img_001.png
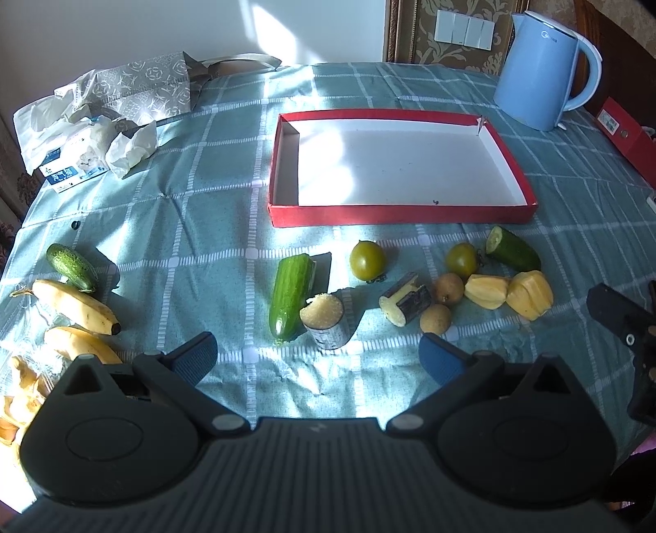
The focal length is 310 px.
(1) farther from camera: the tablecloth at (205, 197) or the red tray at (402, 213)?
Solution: the tablecloth
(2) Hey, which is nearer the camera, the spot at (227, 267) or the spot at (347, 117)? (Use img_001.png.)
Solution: the spot at (227, 267)
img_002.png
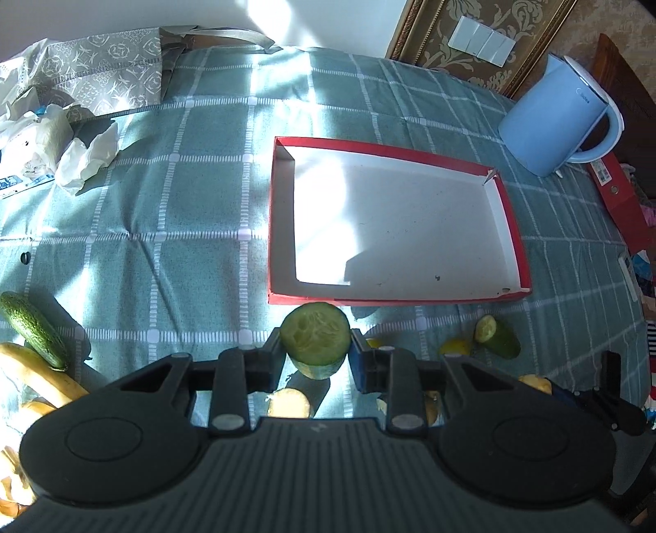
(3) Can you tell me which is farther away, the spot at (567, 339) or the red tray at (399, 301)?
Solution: the spot at (567, 339)
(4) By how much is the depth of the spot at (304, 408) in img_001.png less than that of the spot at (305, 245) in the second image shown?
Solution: 0.089 m
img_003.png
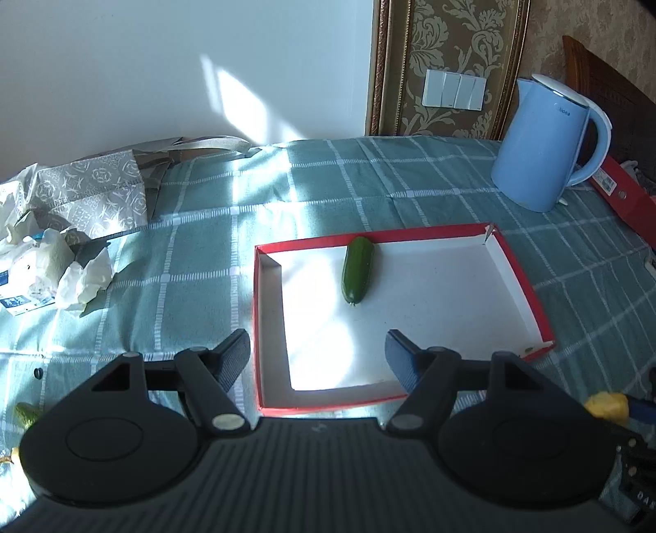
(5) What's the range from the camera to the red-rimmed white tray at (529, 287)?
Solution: 0.301 m
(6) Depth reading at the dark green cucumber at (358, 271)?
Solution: 0.323 m
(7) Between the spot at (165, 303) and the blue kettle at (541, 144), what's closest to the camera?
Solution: the spot at (165, 303)
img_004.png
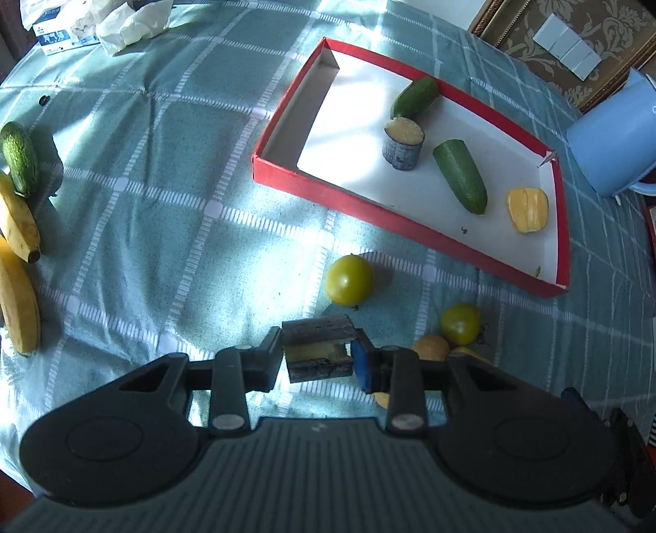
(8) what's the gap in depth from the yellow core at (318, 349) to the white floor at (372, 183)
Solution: 0.117 m
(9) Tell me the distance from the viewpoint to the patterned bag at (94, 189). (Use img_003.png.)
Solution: 0.358 m
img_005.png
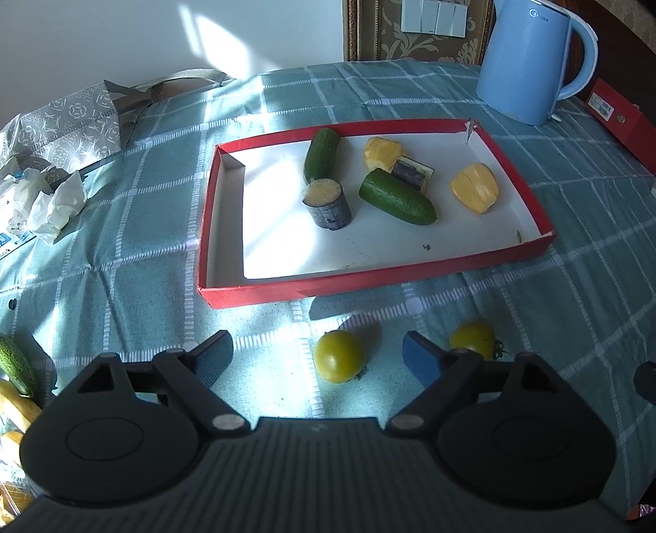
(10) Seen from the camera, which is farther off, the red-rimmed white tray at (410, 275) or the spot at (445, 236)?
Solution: the spot at (445, 236)
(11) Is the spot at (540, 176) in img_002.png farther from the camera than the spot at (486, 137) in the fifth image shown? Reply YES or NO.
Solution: YES
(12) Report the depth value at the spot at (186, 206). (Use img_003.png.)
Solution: 0.433 m
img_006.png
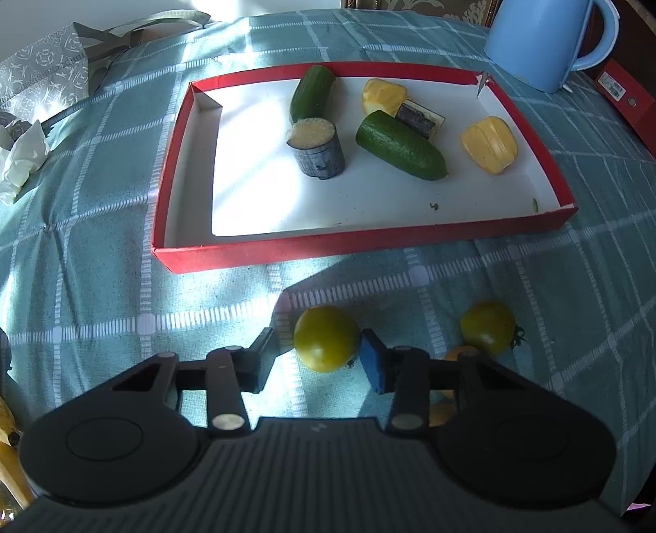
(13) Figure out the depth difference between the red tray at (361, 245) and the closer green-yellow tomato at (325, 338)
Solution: 0.036 m
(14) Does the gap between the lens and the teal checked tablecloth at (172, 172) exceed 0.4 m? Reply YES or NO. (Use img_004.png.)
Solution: NO
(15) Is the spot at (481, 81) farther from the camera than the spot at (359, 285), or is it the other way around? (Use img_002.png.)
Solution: the spot at (481, 81)
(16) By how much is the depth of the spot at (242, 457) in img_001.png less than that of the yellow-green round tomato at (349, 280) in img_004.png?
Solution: 0.148 m
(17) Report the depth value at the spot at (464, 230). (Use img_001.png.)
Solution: 0.318 m
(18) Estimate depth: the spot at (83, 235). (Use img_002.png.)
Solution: 0.270 m
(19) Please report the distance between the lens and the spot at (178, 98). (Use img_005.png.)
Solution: 0.470 m
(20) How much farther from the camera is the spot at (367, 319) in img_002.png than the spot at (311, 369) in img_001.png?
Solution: 0.057 m
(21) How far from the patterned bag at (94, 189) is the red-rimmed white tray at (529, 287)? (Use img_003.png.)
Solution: 0.603 m
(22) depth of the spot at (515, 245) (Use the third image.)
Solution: 0.395 m
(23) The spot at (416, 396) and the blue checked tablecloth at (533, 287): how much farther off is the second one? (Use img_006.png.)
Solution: 0.120 m
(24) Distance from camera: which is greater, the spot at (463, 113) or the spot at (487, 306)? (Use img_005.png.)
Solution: the spot at (463, 113)
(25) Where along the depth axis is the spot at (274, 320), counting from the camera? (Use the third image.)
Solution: 0.315 m
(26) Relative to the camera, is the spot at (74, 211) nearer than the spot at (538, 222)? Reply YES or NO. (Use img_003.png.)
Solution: YES
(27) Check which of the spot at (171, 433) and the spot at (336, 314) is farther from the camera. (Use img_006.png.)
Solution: the spot at (336, 314)
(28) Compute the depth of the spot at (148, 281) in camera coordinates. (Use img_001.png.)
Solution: 0.292 m
